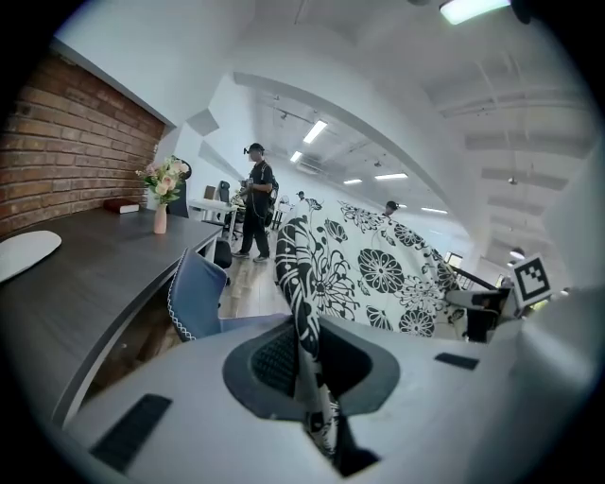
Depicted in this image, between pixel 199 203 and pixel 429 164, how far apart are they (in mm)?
3290

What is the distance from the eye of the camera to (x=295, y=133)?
368.2 cm

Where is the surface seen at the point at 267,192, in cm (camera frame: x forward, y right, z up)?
(191.9, -54.8, 74.1)

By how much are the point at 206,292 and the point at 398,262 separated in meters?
0.534

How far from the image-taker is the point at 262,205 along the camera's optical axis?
6.498 feet

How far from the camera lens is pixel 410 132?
53.99 inches

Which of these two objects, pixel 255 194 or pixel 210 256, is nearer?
pixel 210 256

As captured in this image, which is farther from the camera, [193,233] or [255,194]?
[255,194]

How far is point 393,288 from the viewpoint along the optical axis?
0.680 ft

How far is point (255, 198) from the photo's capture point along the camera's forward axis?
1931mm

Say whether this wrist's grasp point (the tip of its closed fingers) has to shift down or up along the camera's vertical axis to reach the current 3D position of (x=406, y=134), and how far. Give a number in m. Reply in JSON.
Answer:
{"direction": "up", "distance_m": 1.500}

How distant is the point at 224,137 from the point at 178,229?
2013 millimetres

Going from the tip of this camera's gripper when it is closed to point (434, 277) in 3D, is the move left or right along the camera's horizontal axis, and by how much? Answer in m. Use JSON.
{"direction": "right", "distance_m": 0.250}

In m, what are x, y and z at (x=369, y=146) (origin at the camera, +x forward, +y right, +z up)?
(3.301, 1.760, 2.734)

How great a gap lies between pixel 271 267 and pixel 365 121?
7.648ft

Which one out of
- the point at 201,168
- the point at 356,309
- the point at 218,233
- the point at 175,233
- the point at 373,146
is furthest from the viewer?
the point at 373,146

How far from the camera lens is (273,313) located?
1281 millimetres

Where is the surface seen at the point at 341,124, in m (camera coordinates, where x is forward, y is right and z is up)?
(2.709, 0.847, 2.826)

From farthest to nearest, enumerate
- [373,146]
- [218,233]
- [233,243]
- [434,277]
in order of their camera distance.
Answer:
[373,146], [233,243], [218,233], [434,277]

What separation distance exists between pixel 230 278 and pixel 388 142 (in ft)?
8.364

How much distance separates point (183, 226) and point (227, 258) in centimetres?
50.0

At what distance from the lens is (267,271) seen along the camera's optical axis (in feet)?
6.710

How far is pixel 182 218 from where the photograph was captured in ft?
2.469

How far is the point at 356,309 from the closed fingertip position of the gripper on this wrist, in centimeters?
8.2

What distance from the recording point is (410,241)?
25.6 centimetres

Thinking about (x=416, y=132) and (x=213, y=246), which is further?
(x=416, y=132)

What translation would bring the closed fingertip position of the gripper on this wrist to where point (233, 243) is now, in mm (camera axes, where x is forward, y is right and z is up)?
(2520, -1440, 71)
